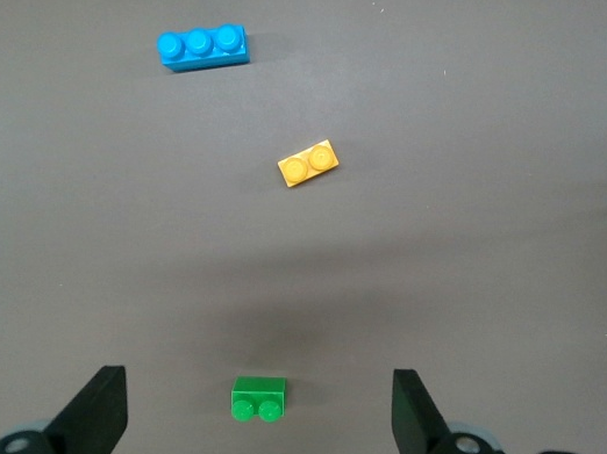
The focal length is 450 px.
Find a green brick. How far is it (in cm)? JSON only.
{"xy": [257, 394], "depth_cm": 53.0}
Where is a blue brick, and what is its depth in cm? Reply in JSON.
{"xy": [200, 48], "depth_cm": 47.9}
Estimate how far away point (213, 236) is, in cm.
55.0
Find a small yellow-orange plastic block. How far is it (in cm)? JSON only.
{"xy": [299, 167], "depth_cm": 49.5}
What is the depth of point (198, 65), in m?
0.516
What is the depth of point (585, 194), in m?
0.532
